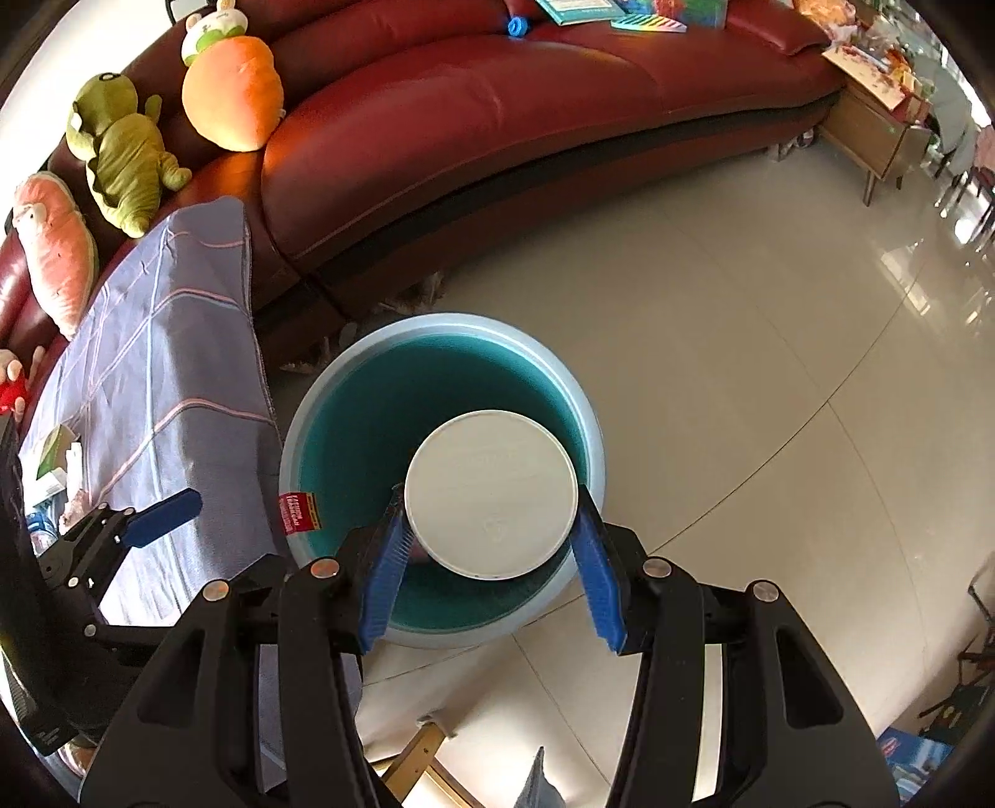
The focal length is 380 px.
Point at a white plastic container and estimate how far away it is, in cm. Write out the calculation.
Location: (492, 491)
Edges: (406, 474), (575, 516)
Size in the image = √((575 - 406)² + (516 - 474)²) = 174 px
Actual size ≈ 4.9 cm
Distance = focal length · actual size / size in the image = 380 · 4.9 / 174 = 10.7 cm
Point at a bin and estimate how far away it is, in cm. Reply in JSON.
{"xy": [293, 448], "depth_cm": 26.0}
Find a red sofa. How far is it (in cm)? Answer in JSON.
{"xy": [498, 112], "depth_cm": 45.3}
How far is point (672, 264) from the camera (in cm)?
74.9
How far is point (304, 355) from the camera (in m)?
0.765
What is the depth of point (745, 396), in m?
0.622
